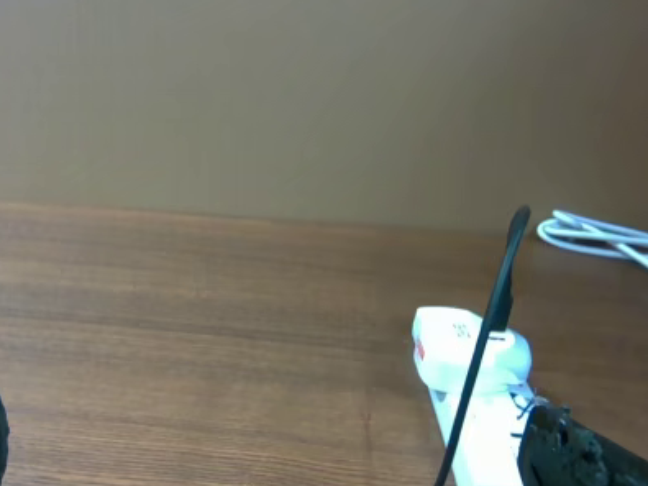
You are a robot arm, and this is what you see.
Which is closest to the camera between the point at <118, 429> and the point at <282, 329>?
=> the point at <118, 429>
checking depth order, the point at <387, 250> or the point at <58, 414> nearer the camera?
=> the point at <58, 414>
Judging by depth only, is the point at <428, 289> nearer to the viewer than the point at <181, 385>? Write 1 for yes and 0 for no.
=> 0
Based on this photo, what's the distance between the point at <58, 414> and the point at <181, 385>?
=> about 0.082 m
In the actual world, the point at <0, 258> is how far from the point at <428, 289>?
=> about 0.418 m
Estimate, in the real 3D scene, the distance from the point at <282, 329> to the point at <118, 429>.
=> about 0.157 m
